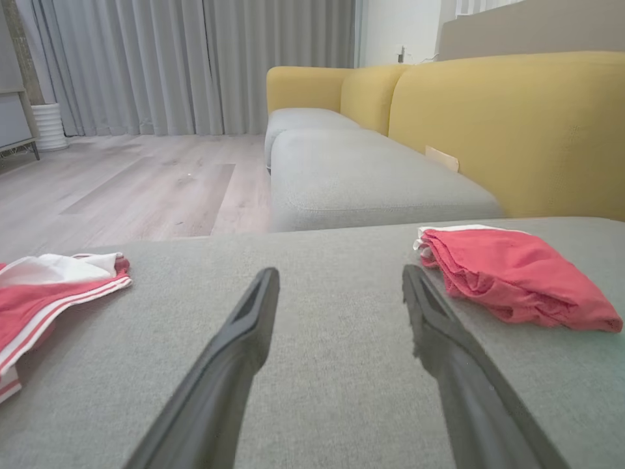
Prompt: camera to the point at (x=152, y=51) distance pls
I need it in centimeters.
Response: 337.6 centimeters

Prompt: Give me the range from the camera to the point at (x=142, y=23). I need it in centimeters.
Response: 326.3 centimeters

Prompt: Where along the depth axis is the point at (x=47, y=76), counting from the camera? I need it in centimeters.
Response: 330.2 centimeters

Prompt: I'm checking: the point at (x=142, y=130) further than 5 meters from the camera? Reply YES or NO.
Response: NO

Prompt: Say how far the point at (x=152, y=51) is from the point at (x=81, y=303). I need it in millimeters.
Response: 3894 millimeters

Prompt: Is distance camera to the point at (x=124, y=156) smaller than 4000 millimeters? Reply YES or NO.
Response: YES

